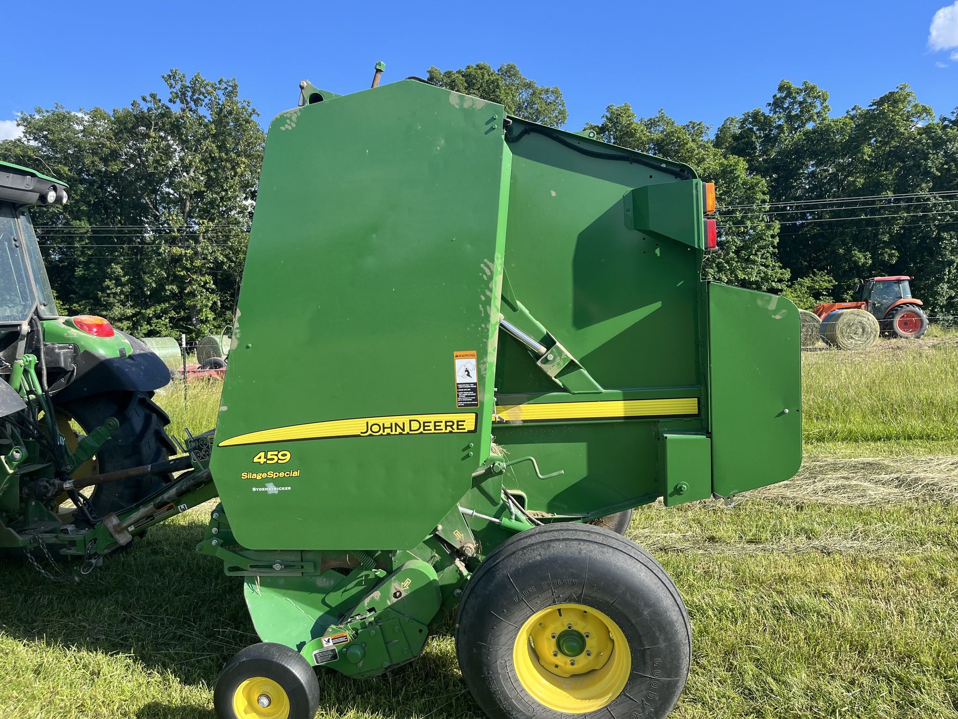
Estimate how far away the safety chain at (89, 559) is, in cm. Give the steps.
Endpoints: (95, 538), (82, 575)
Physical span ≈ 20.6 cm
Span in the image = √((95 − 82)² + (575 − 538)²) = 39 px
Focal length ≈ 610 px
Distance = focal length × physical span / span in the image = 610 × 20.6 / 39 = 322.2 cm
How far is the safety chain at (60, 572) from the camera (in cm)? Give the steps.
Endpoints: (39, 544), (80, 581)
Physical span ≈ 31.4 cm
Span in the image = √((80 − 39)² + (581 − 544)²) = 55 px
Distance = focal length × physical span / span in the image = 610 × 31.4 / 55 = 348.3 cm
